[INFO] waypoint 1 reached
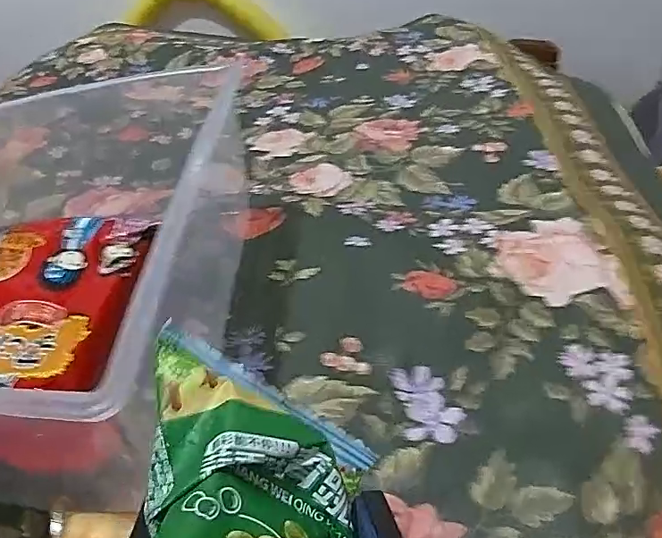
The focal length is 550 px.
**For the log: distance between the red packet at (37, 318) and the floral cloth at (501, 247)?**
Approximately 7.2 inches

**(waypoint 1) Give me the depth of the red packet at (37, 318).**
Approximately 6.7 inches

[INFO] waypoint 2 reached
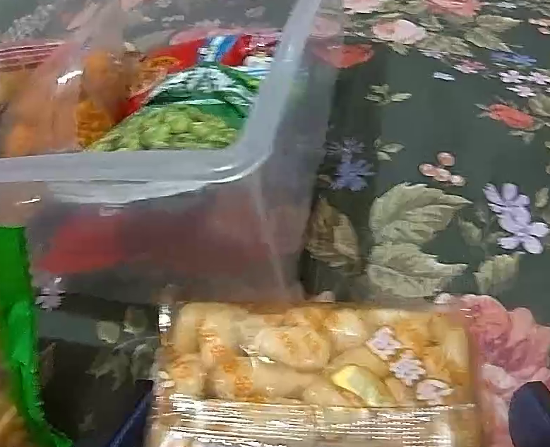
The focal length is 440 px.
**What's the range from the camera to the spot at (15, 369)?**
Approximately 3.4 inches

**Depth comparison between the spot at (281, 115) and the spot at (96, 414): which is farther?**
The spot at (96, 414)

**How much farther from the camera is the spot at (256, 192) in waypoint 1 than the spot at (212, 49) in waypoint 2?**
5.5 inches

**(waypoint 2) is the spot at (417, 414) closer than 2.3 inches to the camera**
No

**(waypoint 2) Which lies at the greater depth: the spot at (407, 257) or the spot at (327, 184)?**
The spot at (327, 184)

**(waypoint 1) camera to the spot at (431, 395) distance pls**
Approximately 6.7 inches

